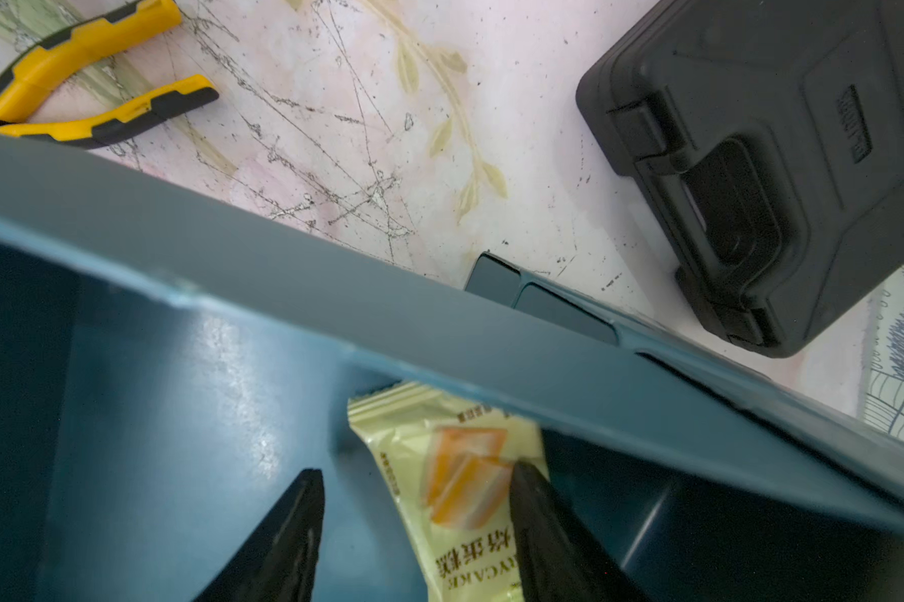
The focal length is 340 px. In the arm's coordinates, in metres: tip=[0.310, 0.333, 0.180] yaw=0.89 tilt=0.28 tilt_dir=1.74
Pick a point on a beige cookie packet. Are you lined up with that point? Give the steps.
Beige cookie packet: at (446, 446)
Going straight down, the gripper lands at: (415, 487)
Offset right in the image ≈ 0.009 m
Offset up in the image ≈ 0.011 m
Image right, in the arm's axes = (cos(yaw), sin(yaw)) = (cos(0.89), sin(0.89)) = (0.629, 0.777)
Image up, in the arm's axes = (-sin(yaw), cos(yaw)) = (-0.777, 0.629)
Move = offset right * image right + offset up * image up = 0.009 * (0.629, 0.777) + 0.011 * (-0.777, 0.629) = (-0.003, 0.014) m
Goal = tip + move = (0.310, 0.333) + (-0.003, 0.014) = (0.307, 0.347) m
Length of the move = sqrt((-0.003)^2 + 0.014^2) = 0.014 m
Lined up (within 0.02 m)? 0.014 < 0.02, so yes
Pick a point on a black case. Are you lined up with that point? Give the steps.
Black case: at (740, 103)
Going straight down, the gripper lands at: (415, 487)
Offset right in the image ≈ 0.195 m
Offset up in the image ≈ 0.120 m
Image right, in the arm's axes = (cos(yaw), sin(yaw)) = (cos(0.89), sin(0.89)) = (0.629, 0.777)
Image up, in the arm's axes = (-sin(yaw), cos(yaw)) = (-0.777, 0.629)
Move = offset right * image right + offset up * image up = 0.195 * (0.629, 0.777) + 0.120 * (-0.777, 0.629) = (0.029, 0.227) m
Goal = tip + move = (0.310, 0.333) + (0.029, 0.227) = (0.339, 0.560) m
Length of the move = sqrt(0.029^2 + 0.227^2) = 0.229 m
Lined up (within 0.02 m)? 0.229 >= 0.02, so no
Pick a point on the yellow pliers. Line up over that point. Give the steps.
Yellow pliers: at (50, 71)
Going straight down, the gripper lands at: (415, 487)
Offset right in the image ≈ -0.169 m
Offset up in the image ≈ 0.133 m
Image right, in the arm's axes = (cos(yaw), sin(yaw)) = (cos(0.89), sin(0.89)) = (0.629, 0.777)
Image up, in the arm's axes = (-sin(yaw), cos(yaw)) = (-0.777, 0.629)
Move = offset right * image right + offset up * image up = -0.169 * (0.629, 0.777) + 0.133 * (-0.777, 0.629) = (-0.210, -0.048) m
Goal = tip + move = (0.310, 0.333) + (-0.210, -0.048) = (0.100, 0.285) m
Length of the move = sqrt((-0.210)^2 + (-0.048)^2) = 0.215 m
Already lined up (within 0.02 m)? 0.215 >= 0.02, so no
